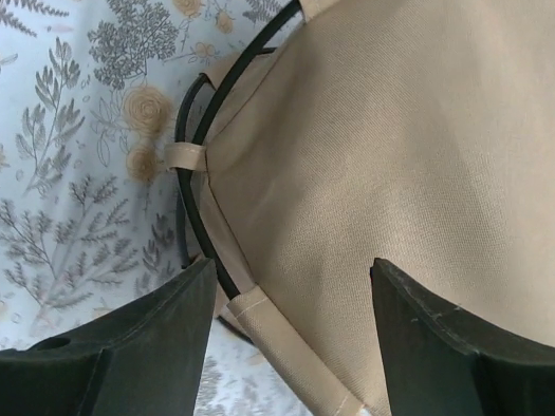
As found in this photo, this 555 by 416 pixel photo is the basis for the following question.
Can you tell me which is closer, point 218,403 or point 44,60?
point 44,60

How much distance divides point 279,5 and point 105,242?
28.8cm

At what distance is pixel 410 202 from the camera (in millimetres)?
184

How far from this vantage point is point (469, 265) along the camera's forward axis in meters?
0.184

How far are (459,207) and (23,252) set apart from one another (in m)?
0.271

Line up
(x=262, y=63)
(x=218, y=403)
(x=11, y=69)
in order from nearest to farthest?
(x=262, y=63)
(x=11, y=69)
(x=218, y=403)

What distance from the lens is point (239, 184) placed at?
210 mm

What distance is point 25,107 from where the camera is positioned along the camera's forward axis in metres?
0.281

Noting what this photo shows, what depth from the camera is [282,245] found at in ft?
0.609

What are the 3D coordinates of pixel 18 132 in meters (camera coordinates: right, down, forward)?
(-0.169, -0.049, 0.278)

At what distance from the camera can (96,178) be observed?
31.1 centimetres

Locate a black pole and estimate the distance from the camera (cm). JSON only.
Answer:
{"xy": [206, 117], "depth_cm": 22.6}

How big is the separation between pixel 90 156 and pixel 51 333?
127 millimetres

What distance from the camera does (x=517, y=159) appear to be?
18.8 centimetres

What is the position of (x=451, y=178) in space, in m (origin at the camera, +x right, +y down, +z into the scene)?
(0.079, -0.013, 0.184)

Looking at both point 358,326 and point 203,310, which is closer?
point 203,310

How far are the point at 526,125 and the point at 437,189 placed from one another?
0.184 ft

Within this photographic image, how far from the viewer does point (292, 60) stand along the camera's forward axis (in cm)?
20.5
